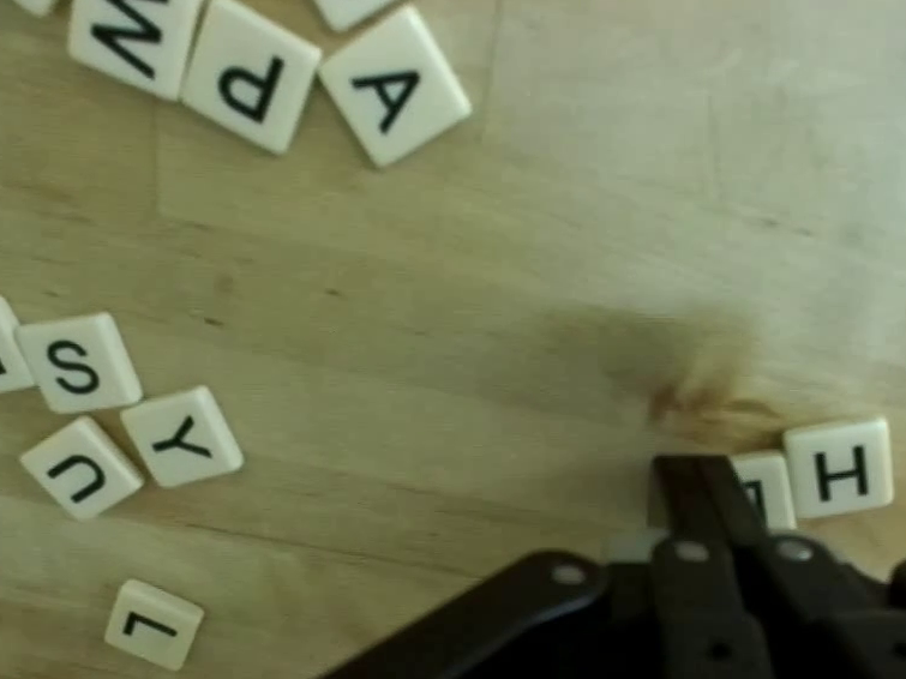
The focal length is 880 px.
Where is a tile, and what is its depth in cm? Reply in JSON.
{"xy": [396, 85], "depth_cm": 14.1}
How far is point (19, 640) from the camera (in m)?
0.211
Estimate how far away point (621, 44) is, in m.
0.140
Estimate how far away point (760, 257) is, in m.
0.153
